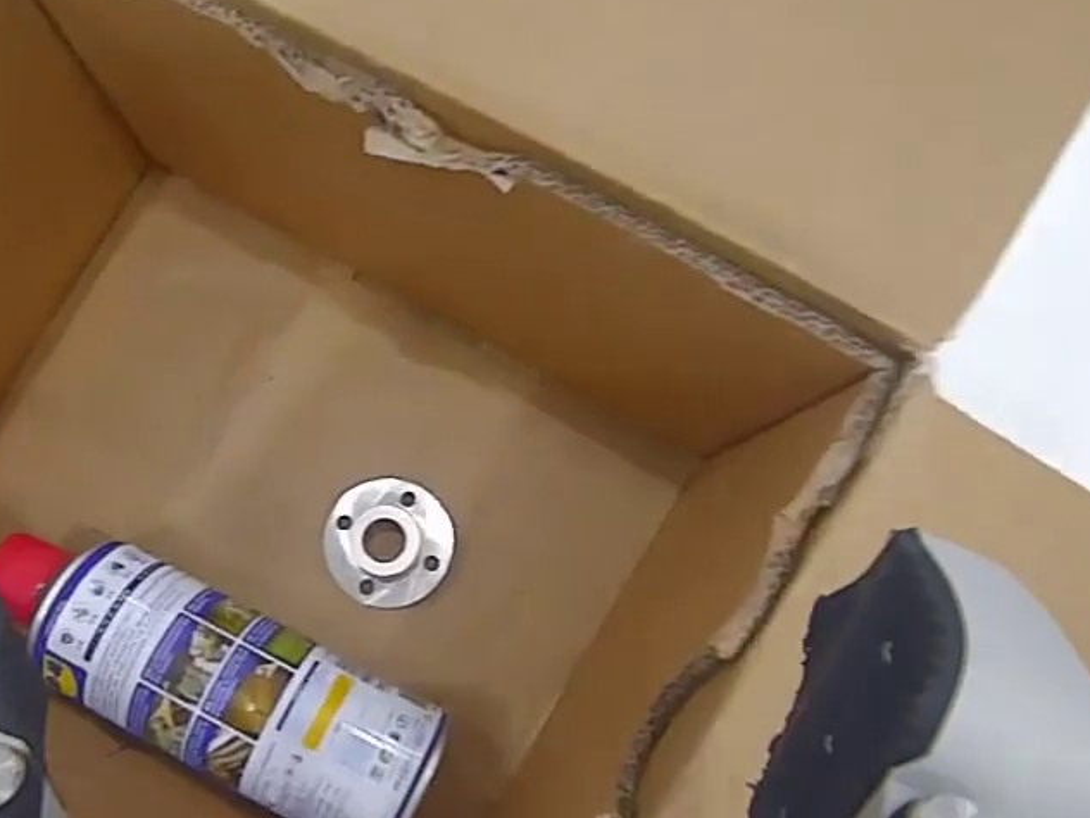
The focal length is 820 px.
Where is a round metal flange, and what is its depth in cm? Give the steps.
Pixel: (388, 542)
Edge pixels: (323, 543), (456, 543)
Size in the image = 456 − 323 = 133 px
Physical size ≈ 5.8 cm
Depth = focal length × physical size / size in the image = 820 × 5.8 / 133 = 35.8 cm
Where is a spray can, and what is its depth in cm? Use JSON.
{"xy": [240, 696], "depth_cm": 29.5}
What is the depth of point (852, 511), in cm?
20.6
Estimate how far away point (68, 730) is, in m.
0.299
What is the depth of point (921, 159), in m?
0.198
